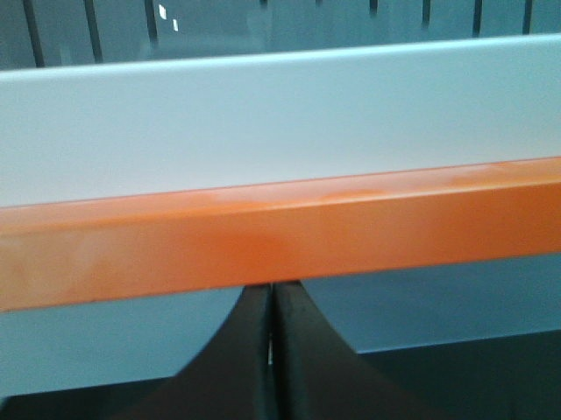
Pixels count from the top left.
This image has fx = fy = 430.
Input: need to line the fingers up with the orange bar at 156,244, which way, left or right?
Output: I'd say left.
